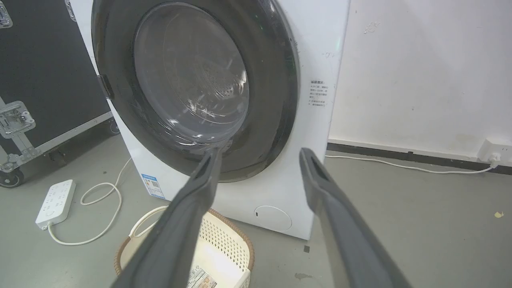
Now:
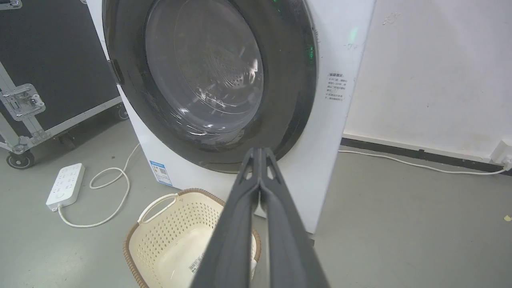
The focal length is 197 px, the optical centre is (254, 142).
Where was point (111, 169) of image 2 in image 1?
[103, 184]
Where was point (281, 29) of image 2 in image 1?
[262, 41]
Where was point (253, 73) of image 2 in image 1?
[242, 84]
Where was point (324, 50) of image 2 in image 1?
[304, 59]
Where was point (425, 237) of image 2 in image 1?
[419, 237]
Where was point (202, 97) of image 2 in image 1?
[192, 108]
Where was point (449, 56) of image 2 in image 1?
[429, 61]
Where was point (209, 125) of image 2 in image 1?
[199, 135]
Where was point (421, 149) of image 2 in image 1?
[410, 151]
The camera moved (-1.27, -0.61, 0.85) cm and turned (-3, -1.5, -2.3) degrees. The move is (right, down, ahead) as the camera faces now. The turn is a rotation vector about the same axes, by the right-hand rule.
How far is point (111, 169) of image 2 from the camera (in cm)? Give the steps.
In image 1: (103, 184)
Lens distortion: small
With the camera's turn undone = (103, 184) rotated by (3, 1.5, 2.3) degrees = (111, 167)
Disparity in y = 167 - 169 = -2 px, too small to triangulate
Depth by eye ~ 90.6 cm
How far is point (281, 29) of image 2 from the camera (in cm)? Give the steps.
In image 1: (262, 41)
Lens distortion: small
With the camera's turn undone = (262, 41) rotated by (3, 1.5, 2.3) degrees = (272, 28)
Disparity in x = 272 - 281 = -9 px, too small to triangulate
Depth by eye ~ 28.7 cm
